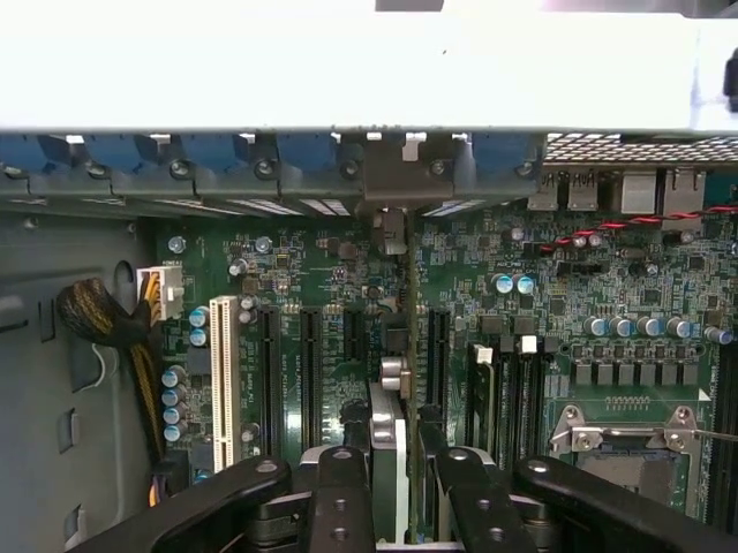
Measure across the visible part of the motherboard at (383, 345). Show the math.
Physical size ≈ 27.2 cm
Edge pixels: (164, 331), (718, 367)
Apparent size = √((718 − 164)² + (367 − 331)²) = 555 px
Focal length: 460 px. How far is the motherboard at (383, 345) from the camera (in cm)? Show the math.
Depth = focal length × physical size ÷ apparent size = 460 × 27.2 ÷ 555 = 22.5 cm
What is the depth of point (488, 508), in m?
0.081
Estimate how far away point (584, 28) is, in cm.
6.4
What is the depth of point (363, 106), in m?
0.066
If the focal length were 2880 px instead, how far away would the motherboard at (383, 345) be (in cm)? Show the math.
Depth = focal length × physical size ÷ apparent size = 2880 × 27.2 ÷ 555 = 141.1 cm
